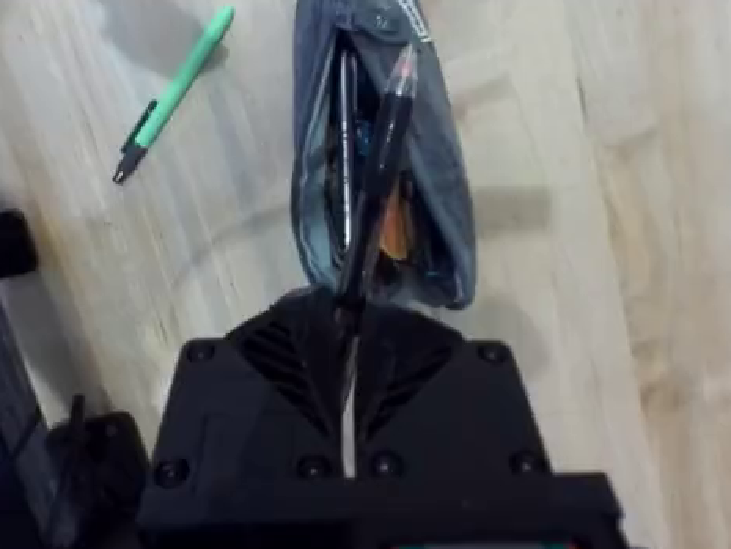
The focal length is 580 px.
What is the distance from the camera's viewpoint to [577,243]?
1.371 ft

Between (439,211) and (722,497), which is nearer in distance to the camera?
(439,211)

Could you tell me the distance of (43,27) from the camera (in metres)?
0.388

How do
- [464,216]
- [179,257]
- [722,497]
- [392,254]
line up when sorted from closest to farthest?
[464,216]
[392,254]
[179,257]
[722,497]

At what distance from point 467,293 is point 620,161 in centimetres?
15.6

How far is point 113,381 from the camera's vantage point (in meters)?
0.438

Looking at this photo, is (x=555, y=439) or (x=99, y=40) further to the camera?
(x=555, y=439)

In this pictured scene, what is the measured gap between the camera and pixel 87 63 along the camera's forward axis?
39.3cm

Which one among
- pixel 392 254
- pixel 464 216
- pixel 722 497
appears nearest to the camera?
pixel 464 216

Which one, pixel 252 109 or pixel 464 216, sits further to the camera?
pixel 252 109

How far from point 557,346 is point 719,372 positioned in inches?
4.77

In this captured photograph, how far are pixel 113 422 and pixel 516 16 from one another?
1.358ft

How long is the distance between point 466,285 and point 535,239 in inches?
3.74

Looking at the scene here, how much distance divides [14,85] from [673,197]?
1.546 feet

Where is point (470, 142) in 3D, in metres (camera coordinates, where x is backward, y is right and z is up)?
(-0.404, 0.073, 0.093)

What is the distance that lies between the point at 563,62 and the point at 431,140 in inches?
5.66

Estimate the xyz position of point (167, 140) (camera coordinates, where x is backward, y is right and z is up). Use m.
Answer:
(-0.404, -0.141, 0.095)

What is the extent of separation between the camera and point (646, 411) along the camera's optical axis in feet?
1.450

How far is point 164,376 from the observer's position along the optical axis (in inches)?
17.22

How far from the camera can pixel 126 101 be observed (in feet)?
1.307

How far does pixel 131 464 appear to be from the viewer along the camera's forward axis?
1.441 ft

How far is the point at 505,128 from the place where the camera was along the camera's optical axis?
1.321 ft

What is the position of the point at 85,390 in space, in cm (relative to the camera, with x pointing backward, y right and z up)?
(-43.9, -21.7, -9.0)
